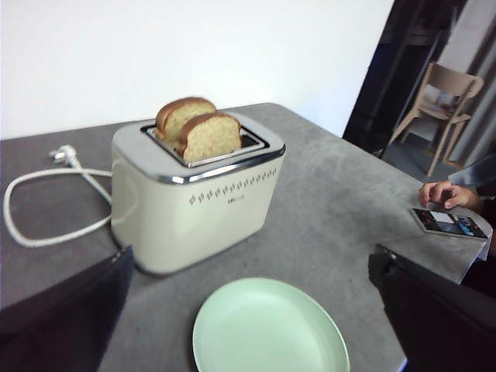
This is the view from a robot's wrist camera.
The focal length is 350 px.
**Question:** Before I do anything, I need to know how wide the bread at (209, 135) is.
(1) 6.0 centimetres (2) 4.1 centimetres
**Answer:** (1) 6.0 centimetres

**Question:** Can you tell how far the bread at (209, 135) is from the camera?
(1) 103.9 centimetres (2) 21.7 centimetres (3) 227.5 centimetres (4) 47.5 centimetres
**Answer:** (4) 47.5 centimetres

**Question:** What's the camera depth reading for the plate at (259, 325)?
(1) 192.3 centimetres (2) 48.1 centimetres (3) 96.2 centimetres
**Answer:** (2) 48.1 centimetres

